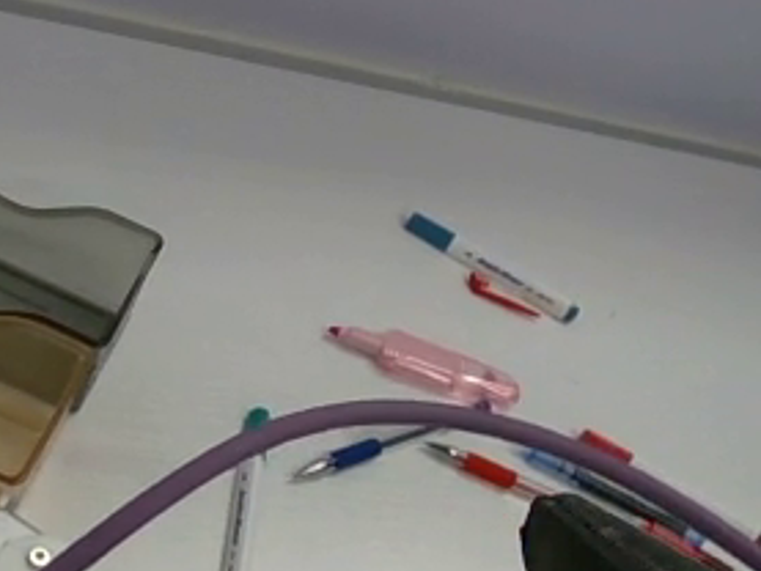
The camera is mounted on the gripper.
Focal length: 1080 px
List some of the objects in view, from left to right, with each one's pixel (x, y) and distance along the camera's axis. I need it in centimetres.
- blue pen: [361, 451], 56.0 cm
- pink highlighter: [407, 358], 61.1 cm
- red pen: [482, 468], 58.0 cm

